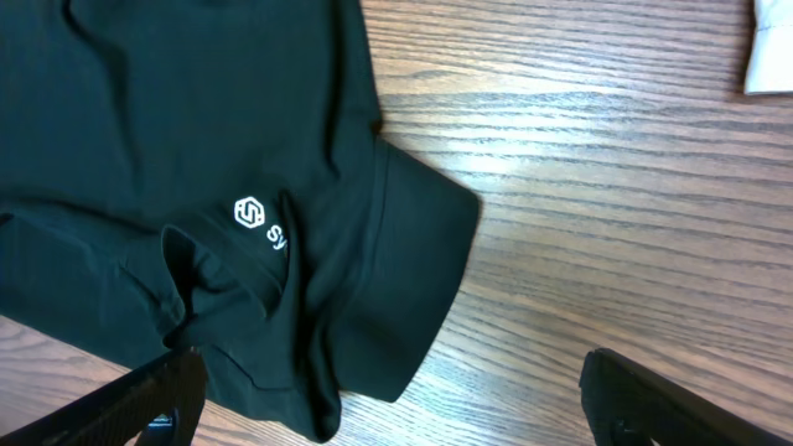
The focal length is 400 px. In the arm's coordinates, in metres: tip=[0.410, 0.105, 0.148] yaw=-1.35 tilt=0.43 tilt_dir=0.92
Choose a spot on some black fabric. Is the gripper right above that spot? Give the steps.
Black fabric: pixel (188, 105)
Going straight down, the gripper lands at: (467, 254)
Offset right in the image ≈ -0.203 m
Offset up in the image ≈ 0.098 m
Image right, in the arm's axes = (cos(yaw), sin(yaw)) = (cos(-1.35), sin(-1.35)) = (0.219, -0.976)
Image up, in the arm's axes = (-sin(yaw), cos(yaw)) = (0.976, 0.219)
Move = offset right * image right + offset up * image up = -0.203 * (0.219, -0.976) + 0.098 * (0.976, 0.219) = (0.051, 0.220) m
New position = tip + move = (0.410, 0.105) + (0.051, 0.220) = (0.461, 0.325) m
Distance to move = sqrt(0.051^2 + 0.220^2) = 0.226 m
Lined up (within 0.02 m)? 0.226 >= 0.02, so no
